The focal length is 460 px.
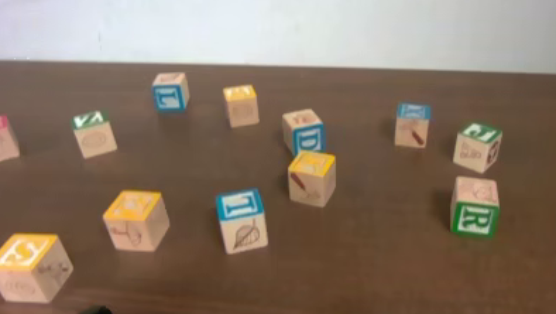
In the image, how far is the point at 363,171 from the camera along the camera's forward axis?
0.40 m

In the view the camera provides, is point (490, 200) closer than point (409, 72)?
Yes

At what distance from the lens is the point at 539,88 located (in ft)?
1.70

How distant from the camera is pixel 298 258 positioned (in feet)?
1.05

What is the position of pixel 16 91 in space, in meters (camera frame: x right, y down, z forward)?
(-0.311, -0.078, 0.597)

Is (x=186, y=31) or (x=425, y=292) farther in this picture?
(x=186, y=31)

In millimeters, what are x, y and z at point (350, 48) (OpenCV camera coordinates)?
(95, -140, 590)

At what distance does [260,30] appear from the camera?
599 millimetres

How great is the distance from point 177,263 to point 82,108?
29.3 centimetres

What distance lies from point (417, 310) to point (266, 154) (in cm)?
21.4

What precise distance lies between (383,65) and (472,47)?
0.378 feet

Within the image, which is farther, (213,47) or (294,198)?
(213,47)

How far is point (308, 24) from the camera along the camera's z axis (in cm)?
58.4

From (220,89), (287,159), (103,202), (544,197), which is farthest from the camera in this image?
(220,89)

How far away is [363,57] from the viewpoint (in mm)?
593

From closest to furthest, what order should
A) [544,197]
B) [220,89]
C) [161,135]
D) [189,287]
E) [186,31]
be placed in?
[189,287]
[544,197]
[161,135]
[220,89]
[186,31]

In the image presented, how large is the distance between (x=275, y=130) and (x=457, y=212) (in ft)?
0.70

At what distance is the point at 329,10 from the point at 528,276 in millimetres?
400

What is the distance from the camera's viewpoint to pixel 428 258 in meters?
0.31

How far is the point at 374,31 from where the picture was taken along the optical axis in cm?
57.1

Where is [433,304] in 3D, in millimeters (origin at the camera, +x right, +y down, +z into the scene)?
(97, 92, 273)

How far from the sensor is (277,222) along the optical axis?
352 millimetres

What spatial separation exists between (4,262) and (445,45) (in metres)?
0.50
